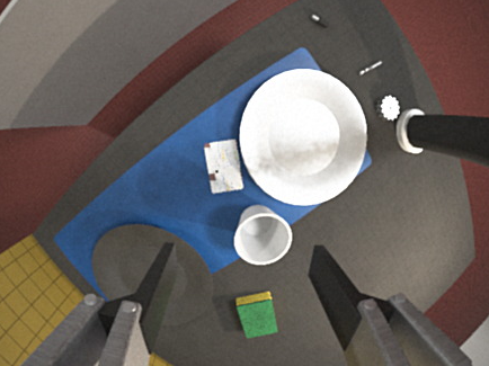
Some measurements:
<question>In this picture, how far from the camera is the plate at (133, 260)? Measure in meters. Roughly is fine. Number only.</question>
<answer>0.43</answer>
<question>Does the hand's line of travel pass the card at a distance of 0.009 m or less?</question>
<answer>Nope.</answer>
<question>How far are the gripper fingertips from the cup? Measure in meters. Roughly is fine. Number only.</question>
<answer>0.32</answer>
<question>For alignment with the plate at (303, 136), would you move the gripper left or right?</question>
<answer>right</answer>
